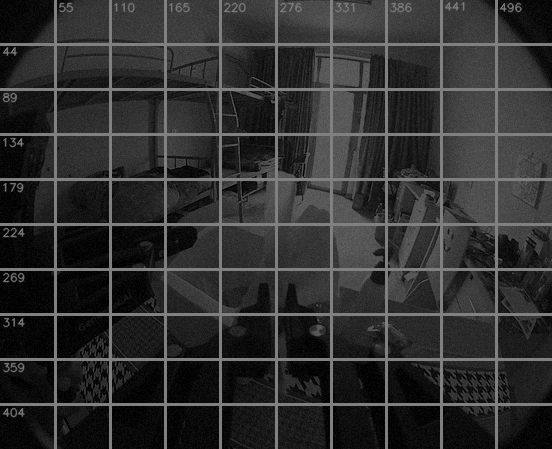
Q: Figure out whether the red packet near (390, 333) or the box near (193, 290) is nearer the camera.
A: The box
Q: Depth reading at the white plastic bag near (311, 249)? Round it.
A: Roughly 0.14 metres
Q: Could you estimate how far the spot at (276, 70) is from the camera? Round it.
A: Roughly 3.01 metres
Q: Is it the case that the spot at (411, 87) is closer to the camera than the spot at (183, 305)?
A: Nope
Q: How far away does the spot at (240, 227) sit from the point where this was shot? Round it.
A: Roughly 0.35 metres
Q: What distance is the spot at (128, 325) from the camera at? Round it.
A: Roughly 0.31 metres
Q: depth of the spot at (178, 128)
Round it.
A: Roughly 2.38 metres
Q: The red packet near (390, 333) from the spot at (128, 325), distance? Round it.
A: Roughly 0.50 metres
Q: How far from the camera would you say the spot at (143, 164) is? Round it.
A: Roughly 2.07 metres
